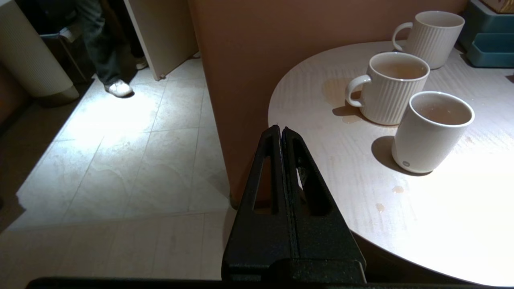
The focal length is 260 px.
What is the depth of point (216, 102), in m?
0.840
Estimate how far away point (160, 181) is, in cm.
138.6
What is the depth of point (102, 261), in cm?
112.2
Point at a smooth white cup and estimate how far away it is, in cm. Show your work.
Position in the image: (436, 27)
Edge pixels: (407, 22), (453, 46)
Apparent span = √((453 − 407)² + (46 − 22)²) = 52 px
True span ≈ 11.1 cm
Depth = focal length × true span ÷ apparent span = 260 × 11.1 ÷ 52 = 55.5 cm
